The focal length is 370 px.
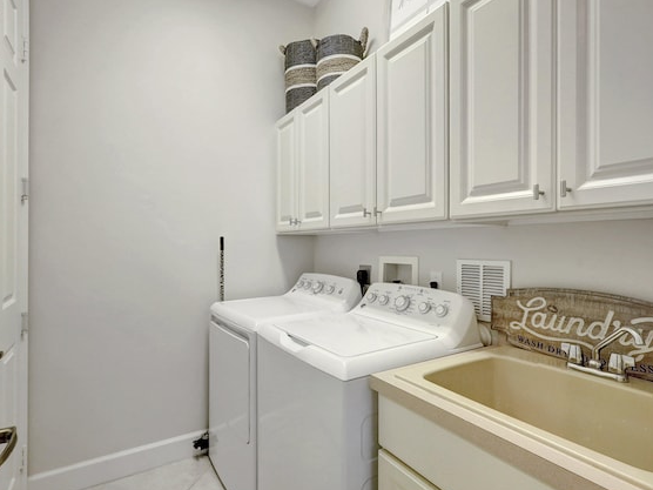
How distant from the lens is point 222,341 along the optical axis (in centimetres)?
194

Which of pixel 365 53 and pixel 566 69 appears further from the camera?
pixel 365 53

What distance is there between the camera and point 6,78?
4.79 feet

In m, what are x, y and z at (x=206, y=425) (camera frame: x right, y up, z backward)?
(-0.73, -1.11, -2.26)

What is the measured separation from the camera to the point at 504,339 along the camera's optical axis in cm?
140

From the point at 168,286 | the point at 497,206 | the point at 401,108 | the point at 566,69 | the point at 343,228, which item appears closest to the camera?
the point at 566,69

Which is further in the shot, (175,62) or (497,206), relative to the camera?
(175,62)

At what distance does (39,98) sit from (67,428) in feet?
5.52

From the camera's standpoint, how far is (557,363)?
1173mm

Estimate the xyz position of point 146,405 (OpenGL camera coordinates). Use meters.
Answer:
(-1.03, -0.92, -2.12)

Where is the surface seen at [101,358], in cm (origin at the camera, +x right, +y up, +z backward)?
(-122, -62, -201)

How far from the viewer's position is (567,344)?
117cm

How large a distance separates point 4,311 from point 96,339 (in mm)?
658

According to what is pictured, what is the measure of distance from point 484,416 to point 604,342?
1.54 ft

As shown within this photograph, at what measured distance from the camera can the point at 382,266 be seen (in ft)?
6.58

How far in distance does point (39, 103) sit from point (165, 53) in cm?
71

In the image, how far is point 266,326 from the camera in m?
1.56

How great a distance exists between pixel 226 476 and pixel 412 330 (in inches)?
50.0

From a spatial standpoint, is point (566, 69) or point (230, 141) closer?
point (566, 69)

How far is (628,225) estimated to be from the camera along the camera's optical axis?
1.09 metres

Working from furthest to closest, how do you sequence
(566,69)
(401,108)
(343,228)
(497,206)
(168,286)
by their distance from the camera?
(168,286) > (343,228) > (401,108) > (497,206) > (566,69)

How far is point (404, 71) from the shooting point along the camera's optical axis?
1423 millimetres

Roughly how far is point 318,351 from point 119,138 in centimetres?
170
